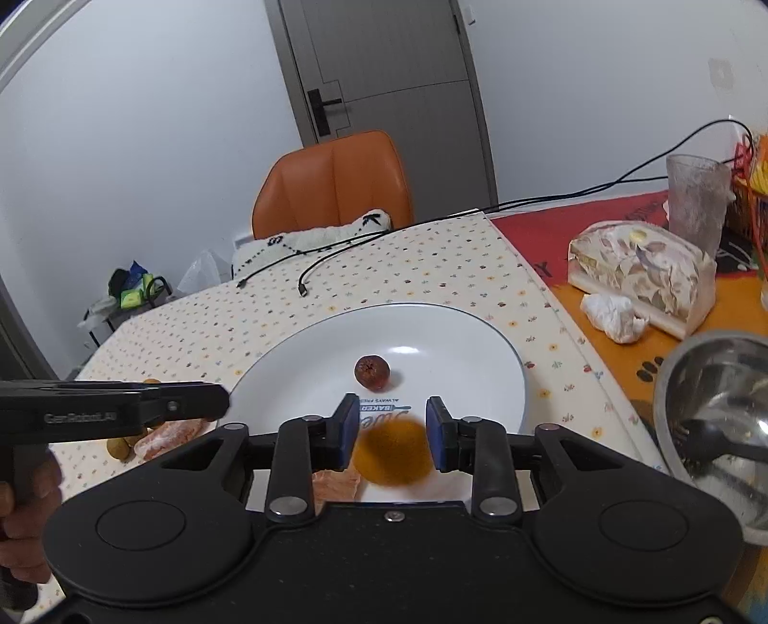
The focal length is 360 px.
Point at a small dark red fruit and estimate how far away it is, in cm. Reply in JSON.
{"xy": [372, 369], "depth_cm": 25.8}
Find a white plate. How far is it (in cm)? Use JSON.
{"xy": [449, 354], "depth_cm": 26.2}
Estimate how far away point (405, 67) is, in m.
1.391
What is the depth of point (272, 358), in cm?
28.0
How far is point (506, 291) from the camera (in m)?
0.347
